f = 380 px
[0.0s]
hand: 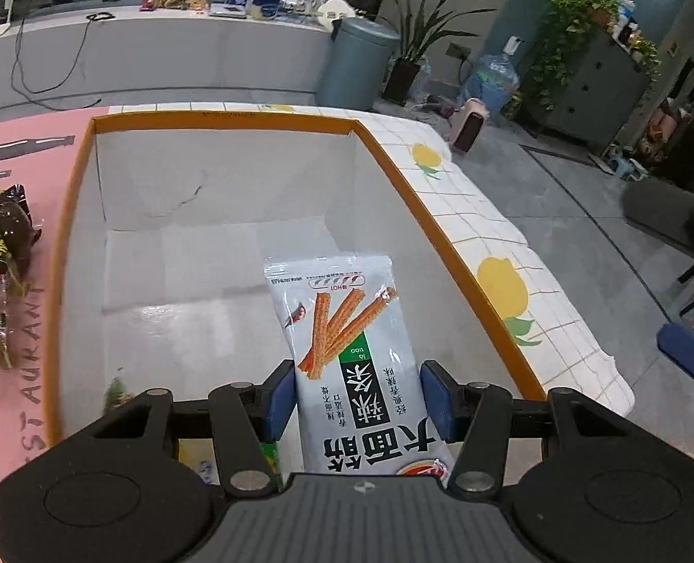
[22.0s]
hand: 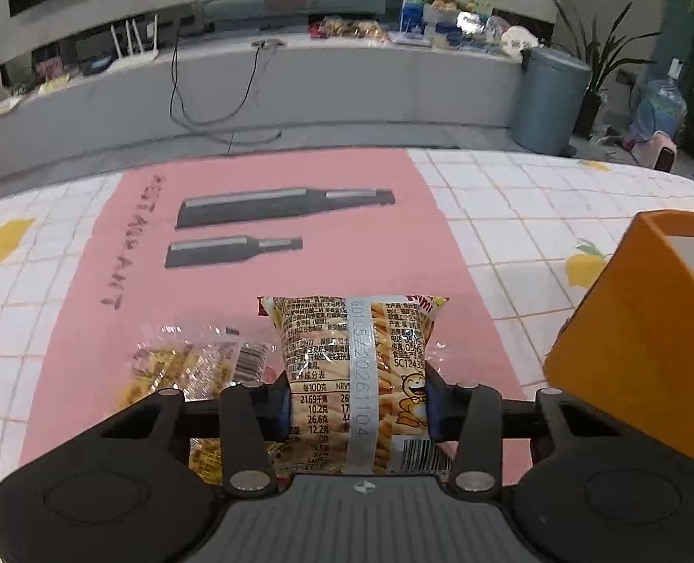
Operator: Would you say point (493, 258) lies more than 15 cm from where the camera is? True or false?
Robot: true
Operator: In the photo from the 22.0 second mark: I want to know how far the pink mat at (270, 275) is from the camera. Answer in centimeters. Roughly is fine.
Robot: 24 cm
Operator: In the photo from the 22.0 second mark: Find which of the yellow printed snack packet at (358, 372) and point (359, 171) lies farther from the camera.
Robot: point (359, 171)
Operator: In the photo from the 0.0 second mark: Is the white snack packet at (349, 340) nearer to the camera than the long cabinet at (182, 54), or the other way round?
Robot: the white snack packet
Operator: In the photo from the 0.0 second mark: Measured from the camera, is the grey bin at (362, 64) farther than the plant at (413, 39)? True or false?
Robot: false
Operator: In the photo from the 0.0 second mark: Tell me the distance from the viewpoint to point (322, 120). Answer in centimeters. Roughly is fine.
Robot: 28 cm
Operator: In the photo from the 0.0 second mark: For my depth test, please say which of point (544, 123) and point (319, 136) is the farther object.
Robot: point (544, 123)
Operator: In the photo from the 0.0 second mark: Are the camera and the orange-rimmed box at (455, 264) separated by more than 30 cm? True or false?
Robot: false
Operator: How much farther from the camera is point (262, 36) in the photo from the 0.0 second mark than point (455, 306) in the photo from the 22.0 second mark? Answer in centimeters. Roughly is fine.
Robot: 97 cm
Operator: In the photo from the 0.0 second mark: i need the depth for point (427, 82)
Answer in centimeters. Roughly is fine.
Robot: 194 cm
